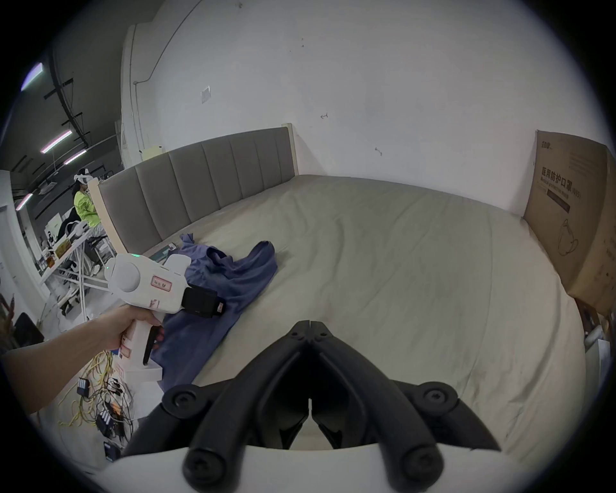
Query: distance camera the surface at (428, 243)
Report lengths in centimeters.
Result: Around 42.3 centimeters
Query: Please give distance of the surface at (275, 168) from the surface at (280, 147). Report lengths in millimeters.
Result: Around 152 millimeters
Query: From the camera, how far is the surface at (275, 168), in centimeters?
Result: Around 107.4 centimeters
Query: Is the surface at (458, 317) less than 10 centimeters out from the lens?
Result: Nope
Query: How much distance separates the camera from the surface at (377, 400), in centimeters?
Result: Around 4.3 centimeters
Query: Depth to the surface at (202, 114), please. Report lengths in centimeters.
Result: Around 152.5 centimeters
